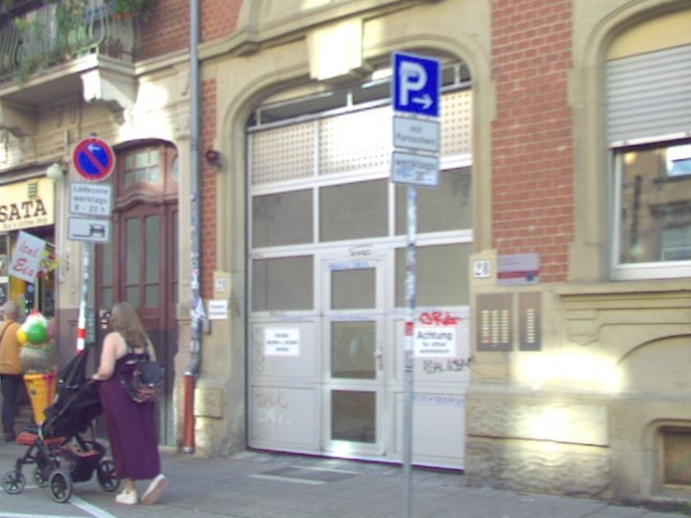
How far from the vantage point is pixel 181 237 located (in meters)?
10.6

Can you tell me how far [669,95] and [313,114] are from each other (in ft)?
11.9

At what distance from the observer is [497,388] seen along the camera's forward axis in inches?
321

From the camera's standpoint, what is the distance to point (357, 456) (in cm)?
926

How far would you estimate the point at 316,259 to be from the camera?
38.4ft

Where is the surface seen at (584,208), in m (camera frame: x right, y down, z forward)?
(1.91, -0.39, 7.82)

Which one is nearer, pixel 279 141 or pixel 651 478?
pixel 651 478

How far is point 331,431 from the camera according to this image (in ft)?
31.3

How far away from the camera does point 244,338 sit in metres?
10.3

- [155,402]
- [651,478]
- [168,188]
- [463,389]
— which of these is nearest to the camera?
[651,478]

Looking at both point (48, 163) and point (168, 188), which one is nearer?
point (168, 188)

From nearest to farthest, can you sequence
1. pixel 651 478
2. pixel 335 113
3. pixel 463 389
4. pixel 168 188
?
pixel 651 478 < pixel 463 389 < pixel 335 113 < pixel 168 188

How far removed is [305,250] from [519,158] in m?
2.63

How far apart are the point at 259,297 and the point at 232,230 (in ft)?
2.87

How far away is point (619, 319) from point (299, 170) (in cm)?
386

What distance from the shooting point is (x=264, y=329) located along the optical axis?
33.3 ft

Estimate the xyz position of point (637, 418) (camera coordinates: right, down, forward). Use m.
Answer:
(2.22, 1.19, 7.34)

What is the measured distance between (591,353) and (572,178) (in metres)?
1.40

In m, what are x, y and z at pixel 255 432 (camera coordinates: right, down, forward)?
(-0.99, 1.85, 10.17)

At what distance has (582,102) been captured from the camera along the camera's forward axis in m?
7.88

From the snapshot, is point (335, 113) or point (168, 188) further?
point (168, 188)

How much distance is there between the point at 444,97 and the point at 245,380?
4594 millimetres

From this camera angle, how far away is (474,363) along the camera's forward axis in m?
8.59
